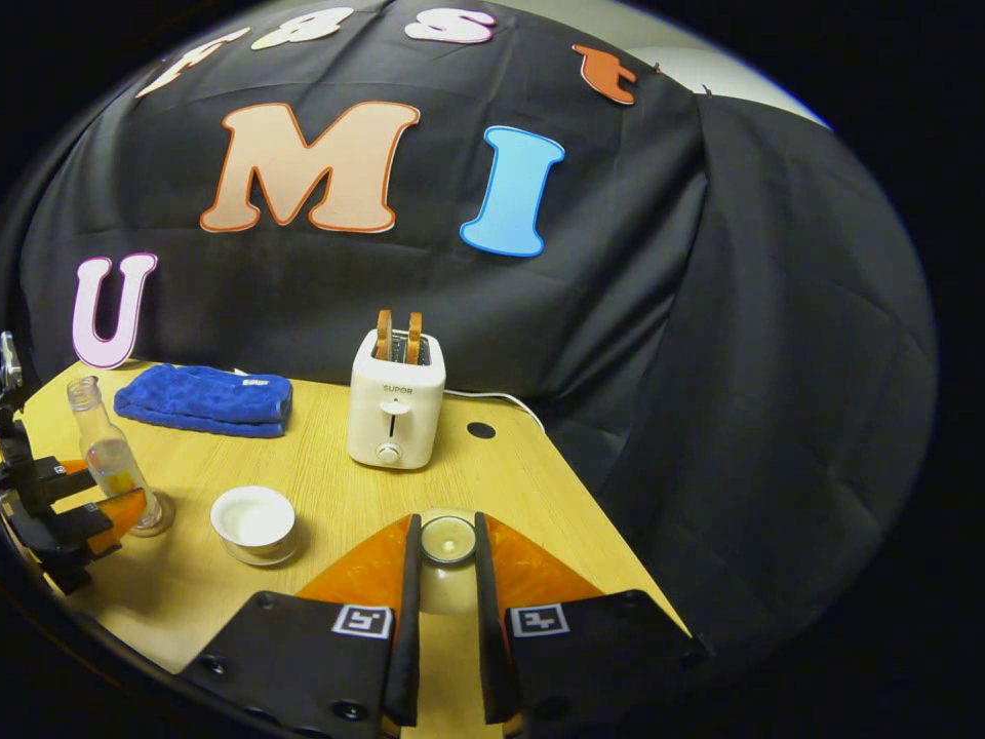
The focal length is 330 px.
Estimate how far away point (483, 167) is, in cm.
49.5
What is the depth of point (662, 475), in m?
0.62
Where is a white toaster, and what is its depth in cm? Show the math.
Location: (396, 391)
Endpoints: (350, 396), (440, 403)
Apparent size = sqrt((440 - 350)^2 + (403 - 396)^2) = 90 px
Actual size: about 11.8 cm
Depth = focal length * actual size / apparent size = 330 * 11.8 / 90 = 43.3 cm
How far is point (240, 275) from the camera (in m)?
0.52
